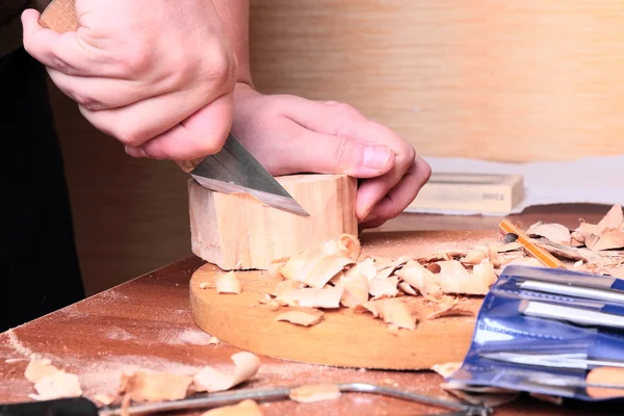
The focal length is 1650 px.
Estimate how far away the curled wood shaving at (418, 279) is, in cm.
77.9
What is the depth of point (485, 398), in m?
0.695
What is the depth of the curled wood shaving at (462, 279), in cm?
78.1
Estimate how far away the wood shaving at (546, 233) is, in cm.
89.0
